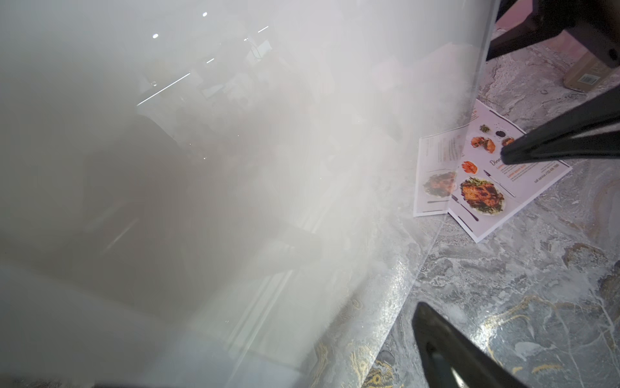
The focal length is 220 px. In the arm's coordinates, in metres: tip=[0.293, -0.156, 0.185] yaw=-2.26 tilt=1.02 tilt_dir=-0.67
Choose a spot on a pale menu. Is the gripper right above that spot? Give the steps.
Pale menu: pixel (466, 183)
Where the gripper would land: (313, 325)
Offset right in the picture ≈ 0.232 m
Offset up in the picture ≈ 0.171 m
Picture right, in the arm's axes = (cos(yaw), sin(yaw)) = (cos(-2.26), sin(-2.26)) = (-0.636, -0.772)
Picture up, in the arm's axes = (-sin(yaw), cos(yaw)) = (0.772, -0.636)
Move = offset right × picture right + offset up × picture up = 0.232 × (-0.636, -0.772) + 0.171 × (0.772, -0.636) = (-0.016, -0.288) m
Goal = tip + move = (0.293, -0.156) + (-0.016, -0.288) = (0.277, -0.444) m
Length of the move = √((-0.016)² + (-0.288)²) = 0.288 m
Lined up (within 0.02 m)? 0.288 ≥ 0.02, so no
